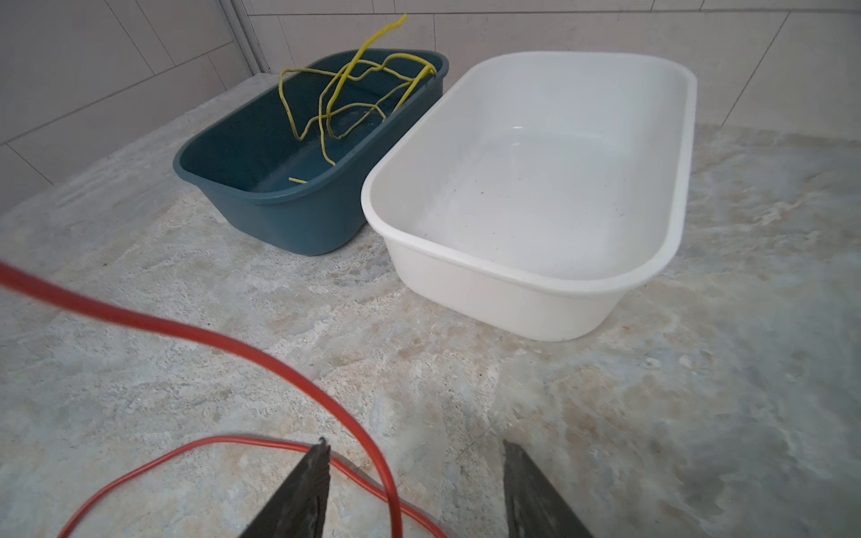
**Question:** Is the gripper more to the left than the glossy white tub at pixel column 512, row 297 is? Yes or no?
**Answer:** Yes.

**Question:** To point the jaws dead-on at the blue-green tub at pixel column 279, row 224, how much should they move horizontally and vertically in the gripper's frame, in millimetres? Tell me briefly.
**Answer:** It's 93 millimetres to the left and 30 millimetres up.

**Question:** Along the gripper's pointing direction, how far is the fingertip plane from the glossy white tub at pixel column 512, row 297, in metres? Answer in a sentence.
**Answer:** In the pointing direction, the distance still to close between the jaws and the glossy white tub at pixel column 512, row 297 is 0.067 metres.

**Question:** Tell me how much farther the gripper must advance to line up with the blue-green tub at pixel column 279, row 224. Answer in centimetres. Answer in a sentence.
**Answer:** Depth-wise, along the approach, the blue-green tub at pixel column 279, row 224 lies in front of the fingers by 14.8 centimetres.

